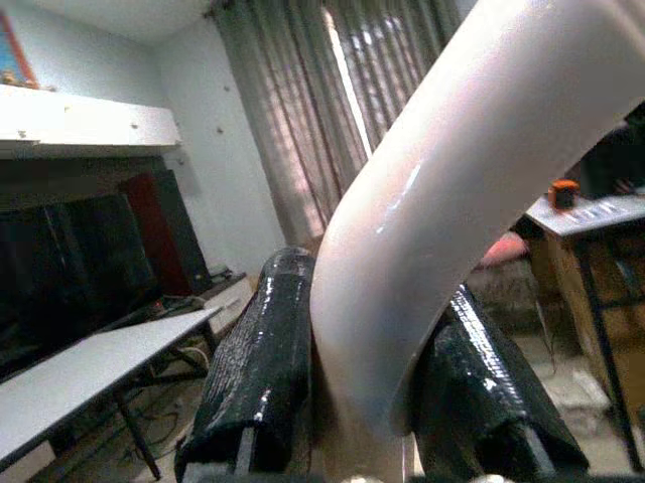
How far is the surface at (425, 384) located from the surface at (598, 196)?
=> approximately 1.203 m
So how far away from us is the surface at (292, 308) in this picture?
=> approximately 0.070 m
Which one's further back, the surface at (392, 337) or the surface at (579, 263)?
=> the surface at (579, 263)
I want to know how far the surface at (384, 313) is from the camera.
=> approximately 0.061 m
